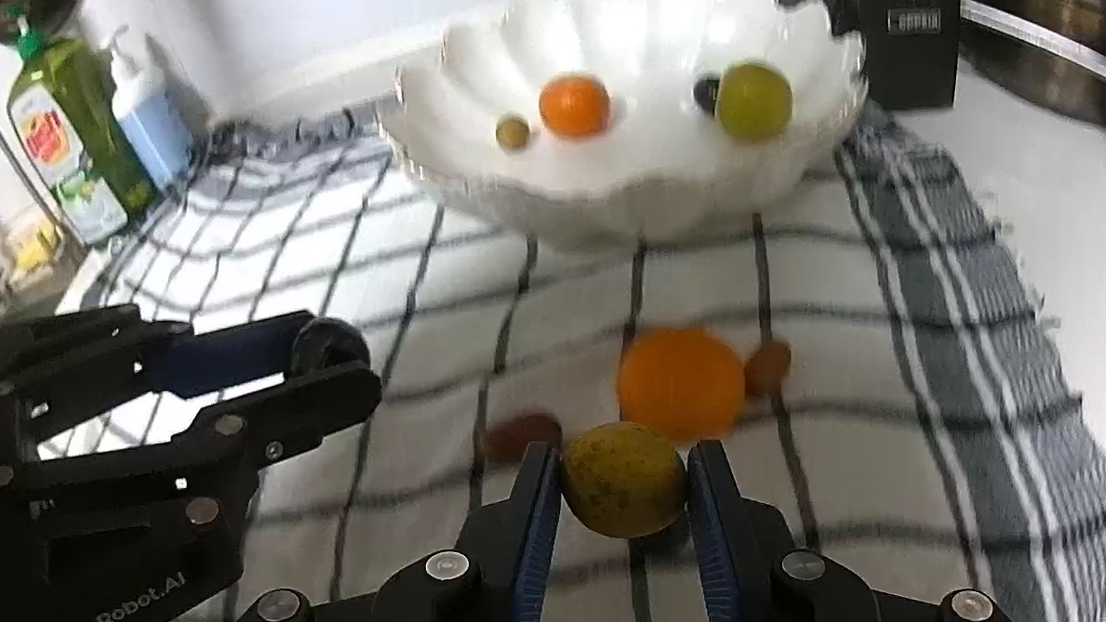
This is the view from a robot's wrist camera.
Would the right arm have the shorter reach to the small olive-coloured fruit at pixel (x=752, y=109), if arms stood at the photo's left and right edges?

yes

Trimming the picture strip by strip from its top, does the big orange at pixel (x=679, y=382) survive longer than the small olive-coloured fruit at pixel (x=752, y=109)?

yes

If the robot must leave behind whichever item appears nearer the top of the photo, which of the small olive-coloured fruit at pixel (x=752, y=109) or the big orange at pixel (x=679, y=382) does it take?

the big orange

